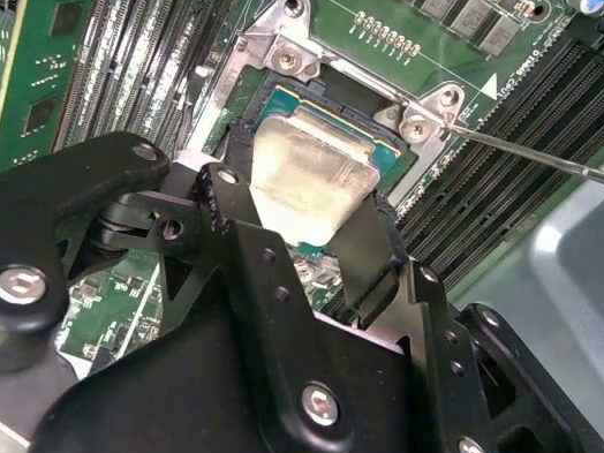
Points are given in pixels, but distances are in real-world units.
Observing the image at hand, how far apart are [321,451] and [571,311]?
130 mm

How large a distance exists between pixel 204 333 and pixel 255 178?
0.08 metres

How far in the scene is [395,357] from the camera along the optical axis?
92 millimetres

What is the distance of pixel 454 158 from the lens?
15.8 centimetres

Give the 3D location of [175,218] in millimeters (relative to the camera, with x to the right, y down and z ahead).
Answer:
(-28, -2, 100)

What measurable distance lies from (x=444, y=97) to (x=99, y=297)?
6.24 inches

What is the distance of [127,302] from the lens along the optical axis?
19.7 cm

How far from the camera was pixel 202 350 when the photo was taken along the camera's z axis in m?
0.07

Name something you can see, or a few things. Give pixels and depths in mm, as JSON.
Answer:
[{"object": "cpu", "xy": [310, 176], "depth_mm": 146}, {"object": "locking lever", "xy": [552, 159], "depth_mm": 158}]

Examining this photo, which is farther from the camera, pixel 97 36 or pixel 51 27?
pixel 97 36

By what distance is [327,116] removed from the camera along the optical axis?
0.462 ft

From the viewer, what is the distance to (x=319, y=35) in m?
0.13

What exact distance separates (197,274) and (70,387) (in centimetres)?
4.1

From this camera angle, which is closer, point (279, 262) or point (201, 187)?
point (279, 262)

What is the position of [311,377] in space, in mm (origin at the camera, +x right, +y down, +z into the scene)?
(1, 21, 66)

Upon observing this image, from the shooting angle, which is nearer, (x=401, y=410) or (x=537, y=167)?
(x=401, y=410)

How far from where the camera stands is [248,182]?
0.12 meters

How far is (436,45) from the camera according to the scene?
135 millimetres
